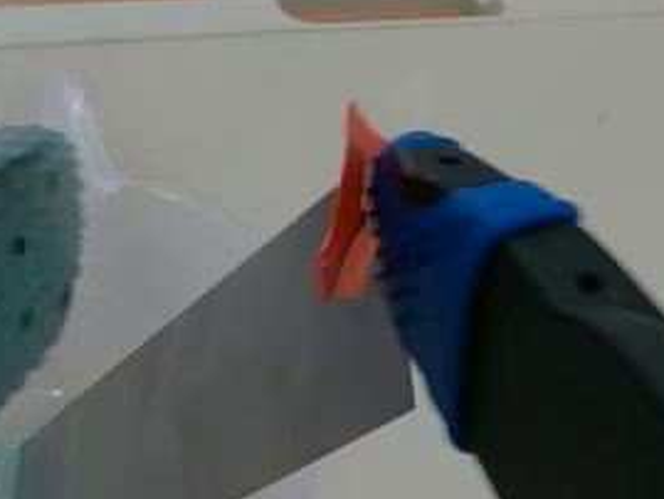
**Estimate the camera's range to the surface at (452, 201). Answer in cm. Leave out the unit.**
8.9

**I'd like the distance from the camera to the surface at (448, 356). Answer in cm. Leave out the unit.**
9.2

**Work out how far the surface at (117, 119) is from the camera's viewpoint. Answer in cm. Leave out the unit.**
31.3

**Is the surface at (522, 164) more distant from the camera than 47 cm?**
No.

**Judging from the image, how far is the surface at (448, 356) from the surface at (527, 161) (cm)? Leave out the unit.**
27.7

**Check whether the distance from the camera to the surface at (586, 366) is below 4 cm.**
No.

